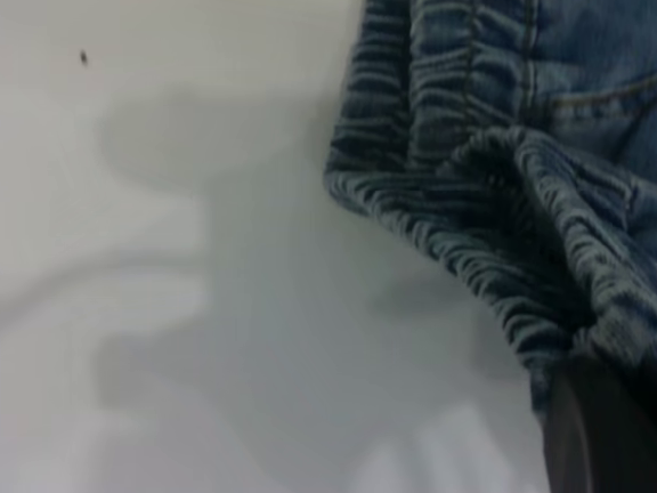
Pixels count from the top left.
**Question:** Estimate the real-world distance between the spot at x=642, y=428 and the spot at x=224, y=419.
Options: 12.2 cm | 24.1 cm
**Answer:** 24.1 cm

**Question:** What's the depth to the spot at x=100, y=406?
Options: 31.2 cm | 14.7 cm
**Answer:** 31.2 cm

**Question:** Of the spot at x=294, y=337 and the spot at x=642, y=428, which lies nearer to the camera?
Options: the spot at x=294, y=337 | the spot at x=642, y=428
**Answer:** the spot at x=642, y=428

